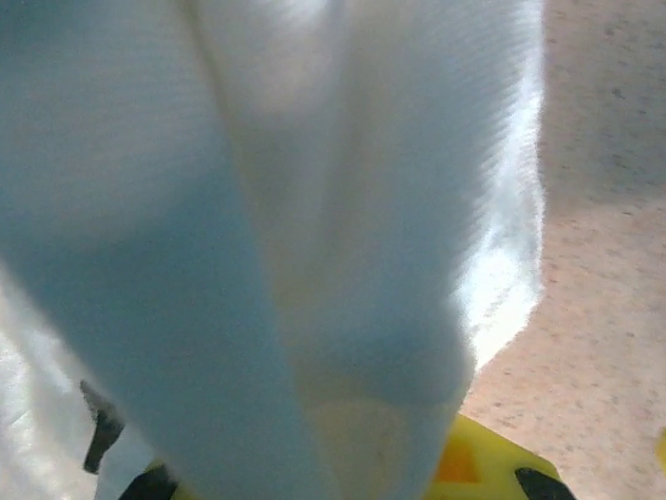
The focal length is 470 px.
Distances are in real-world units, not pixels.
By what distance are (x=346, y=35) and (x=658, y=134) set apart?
190 millimetres

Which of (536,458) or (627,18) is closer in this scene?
(536,458)

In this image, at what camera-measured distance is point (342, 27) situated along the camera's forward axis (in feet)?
0.610

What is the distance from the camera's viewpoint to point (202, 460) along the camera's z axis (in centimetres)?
6.6

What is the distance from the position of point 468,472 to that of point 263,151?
14.3cm

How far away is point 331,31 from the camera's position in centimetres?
18.5

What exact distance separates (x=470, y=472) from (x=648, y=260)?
268mm

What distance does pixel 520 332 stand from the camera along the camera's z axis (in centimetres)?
26.4

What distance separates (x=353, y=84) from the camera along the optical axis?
7.28 inches

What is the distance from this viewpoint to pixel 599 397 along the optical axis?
0.289 m

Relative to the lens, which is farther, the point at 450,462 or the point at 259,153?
the point at 259,153

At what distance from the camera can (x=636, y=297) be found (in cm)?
27.7

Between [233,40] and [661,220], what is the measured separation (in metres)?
0.254

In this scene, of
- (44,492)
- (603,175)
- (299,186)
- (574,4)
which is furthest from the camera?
(603,175)

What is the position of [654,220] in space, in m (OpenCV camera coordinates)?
(0.186, -0.017, 0.268)

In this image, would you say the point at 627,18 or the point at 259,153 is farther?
the point at 627,18

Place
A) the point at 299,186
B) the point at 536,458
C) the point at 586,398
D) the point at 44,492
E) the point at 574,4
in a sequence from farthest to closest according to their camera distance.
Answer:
the point at 586,398
the point at 574,4
the point at 44,492
the point at 299,186
the point at 536,458

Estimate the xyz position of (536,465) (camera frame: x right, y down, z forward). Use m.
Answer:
(0.028, 0.029, 0.064)

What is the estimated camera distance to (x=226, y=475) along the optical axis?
0.210 ft

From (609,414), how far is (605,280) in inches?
3.57

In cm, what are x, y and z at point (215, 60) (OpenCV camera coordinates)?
(-4.5, -7.2, 17.8)

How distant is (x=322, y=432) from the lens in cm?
7.3

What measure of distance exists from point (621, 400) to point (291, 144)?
0.264 m
